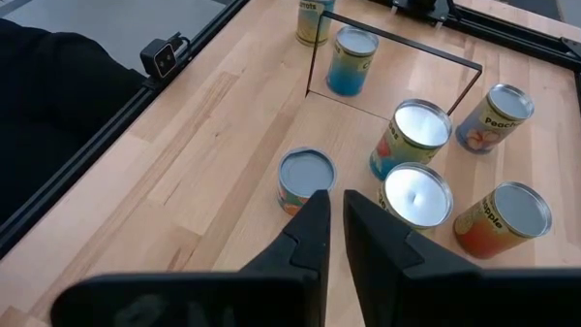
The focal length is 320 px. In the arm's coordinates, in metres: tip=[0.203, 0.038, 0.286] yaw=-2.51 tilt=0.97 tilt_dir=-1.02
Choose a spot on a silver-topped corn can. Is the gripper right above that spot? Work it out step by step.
Silver-topped corn can: pixel (418, 131)
Going straight down, the gripper lands at: (284, 320)
Error right in the image ≈ 0.133 m
Error up in the image ≈ 0.172 m
Image right, in the arm's axes = (cos(yaw), sin(yaw)) = (cos(-2.51), sin(-2.51)) = (-0.807, -0.590)
Image up, in the arm's axes = (-sin(yaw), cos(yaw)) = (0.590, -0.807)
Move = error right × image right + error up × image up = 0.133 × (-0.807, -0.590) + 0.172 × (0.590, -0.807) = (-0.006, -0.217) m
Target = tip + move = (0.203, 0.038) + (-0.006, -0.217) = (0.197, -0.179) m
Length of the move = √((-0.006)² + (-0.217)²) = 0.217 m
Lined up (within 0.02 m)? 0.217 ≥ 0.02, so no
